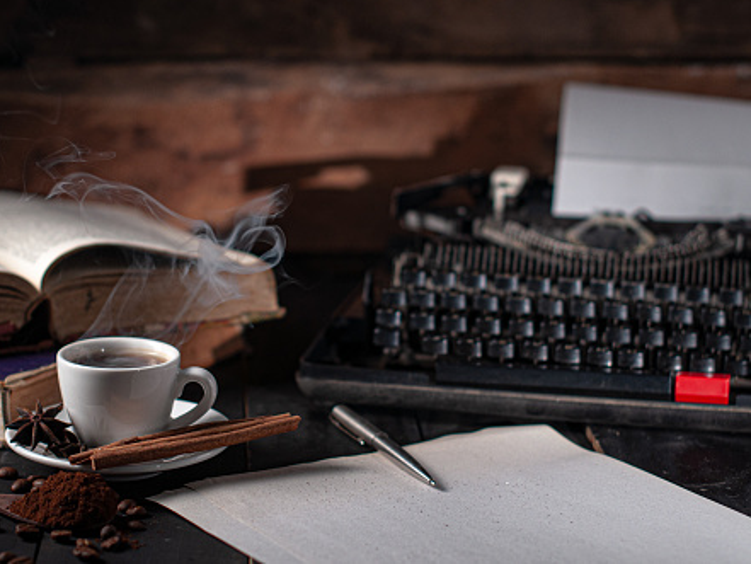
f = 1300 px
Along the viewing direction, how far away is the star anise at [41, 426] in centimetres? About 69.1 centimetres.
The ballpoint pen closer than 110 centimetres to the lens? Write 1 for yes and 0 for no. 1
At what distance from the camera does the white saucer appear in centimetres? About 67.2 centimetres.
